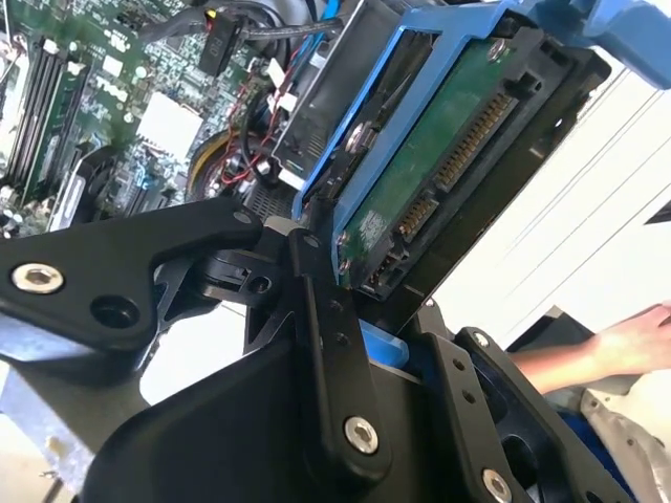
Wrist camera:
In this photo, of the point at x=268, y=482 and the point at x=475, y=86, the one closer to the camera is the point at x=268, y=482.
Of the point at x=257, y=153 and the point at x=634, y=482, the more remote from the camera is the point at x=634, y=482.
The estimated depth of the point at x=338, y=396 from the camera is 3 inches.
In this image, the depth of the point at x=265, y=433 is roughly 3 inches.
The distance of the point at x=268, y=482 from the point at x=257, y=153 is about 12 inches.
